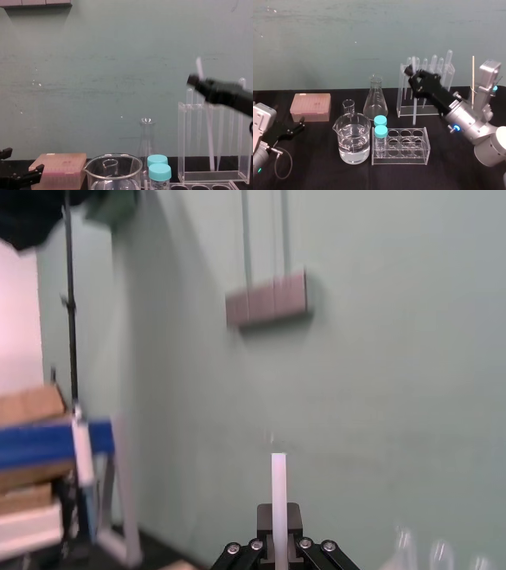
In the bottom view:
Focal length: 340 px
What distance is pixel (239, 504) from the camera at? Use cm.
94.5 centimetres.

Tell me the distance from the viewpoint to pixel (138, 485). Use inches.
54.6 inches.

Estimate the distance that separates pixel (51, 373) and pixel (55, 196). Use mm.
1597 millimetres.

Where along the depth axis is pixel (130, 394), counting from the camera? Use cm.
140.9 centimetres.

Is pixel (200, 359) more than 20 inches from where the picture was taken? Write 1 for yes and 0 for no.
1

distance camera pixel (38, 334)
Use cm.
247.7 centimetres.

